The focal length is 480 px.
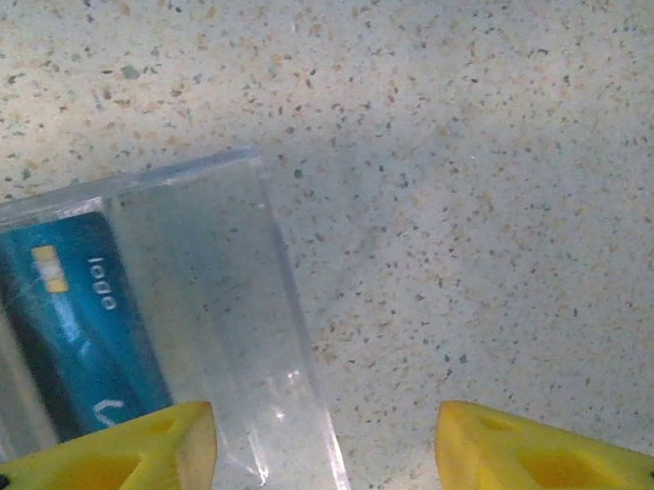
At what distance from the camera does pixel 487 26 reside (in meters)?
0.20

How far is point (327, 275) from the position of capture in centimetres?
17.8

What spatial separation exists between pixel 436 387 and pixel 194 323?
108mm

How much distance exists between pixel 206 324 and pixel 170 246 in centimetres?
2.9

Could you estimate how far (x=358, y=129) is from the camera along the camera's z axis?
177 millimetres

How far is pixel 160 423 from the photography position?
79mm

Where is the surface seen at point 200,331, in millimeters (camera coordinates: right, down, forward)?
(-43, 30, 161)

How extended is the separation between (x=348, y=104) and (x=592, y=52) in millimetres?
130

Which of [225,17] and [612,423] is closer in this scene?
[225,17]

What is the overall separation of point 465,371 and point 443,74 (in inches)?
4.98

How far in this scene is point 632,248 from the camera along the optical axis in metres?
0.25

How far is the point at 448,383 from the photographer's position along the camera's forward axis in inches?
8.16

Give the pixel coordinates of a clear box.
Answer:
(209, 268)

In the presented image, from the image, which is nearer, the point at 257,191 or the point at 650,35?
the point at 257,191

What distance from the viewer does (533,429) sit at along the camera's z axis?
0.248ft

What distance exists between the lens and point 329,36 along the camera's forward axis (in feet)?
0.55

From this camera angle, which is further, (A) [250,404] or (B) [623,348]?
(B) [623,348]

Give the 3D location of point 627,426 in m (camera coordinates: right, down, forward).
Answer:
(0.166, 0.100, 0.261)
